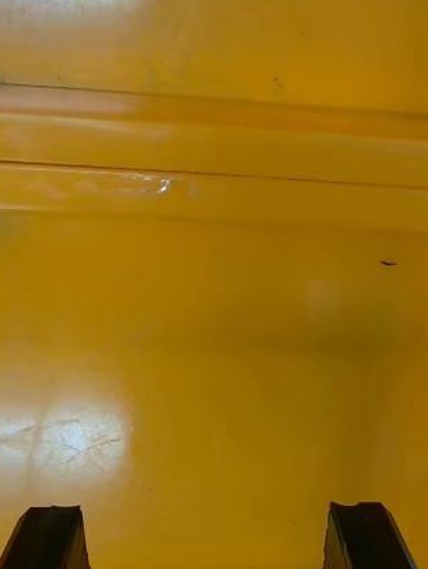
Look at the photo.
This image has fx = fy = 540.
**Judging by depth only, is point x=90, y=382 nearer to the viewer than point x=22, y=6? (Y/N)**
N

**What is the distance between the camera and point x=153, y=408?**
27.7 centimeters

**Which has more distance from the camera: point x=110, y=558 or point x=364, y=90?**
point x=110, y=558

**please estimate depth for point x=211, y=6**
20.9 centimeters

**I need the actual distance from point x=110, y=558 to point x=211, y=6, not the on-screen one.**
29.3 centimeters

